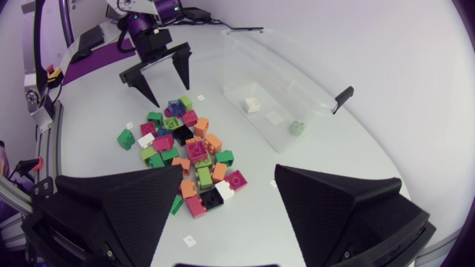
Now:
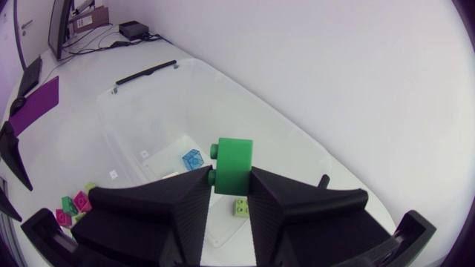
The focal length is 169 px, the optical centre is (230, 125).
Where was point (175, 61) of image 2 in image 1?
[262, 28]
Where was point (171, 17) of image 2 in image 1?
[233, 7]
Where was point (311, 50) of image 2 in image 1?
[342, 39]
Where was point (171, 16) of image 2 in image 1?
[232, 7]
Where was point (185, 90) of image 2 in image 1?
[263, 48]
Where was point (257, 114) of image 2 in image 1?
[311, 62]
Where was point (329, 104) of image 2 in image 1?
[355, 80]
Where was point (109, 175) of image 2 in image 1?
[197, 97]
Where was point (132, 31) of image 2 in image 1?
[197, 14]
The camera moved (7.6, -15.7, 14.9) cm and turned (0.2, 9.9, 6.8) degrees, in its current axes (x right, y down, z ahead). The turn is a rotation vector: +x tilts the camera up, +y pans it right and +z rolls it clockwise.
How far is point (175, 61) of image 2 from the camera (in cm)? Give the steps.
Same point in image 1: (262, 28)
Lens distortion: too large to triangulate
Estimated depth ~ 25.3 cm
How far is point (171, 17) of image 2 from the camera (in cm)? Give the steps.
Same point in image 1: (233, 7)
Lens distortion: too large to triangulate
Estimated depth ~ 64.2 cm
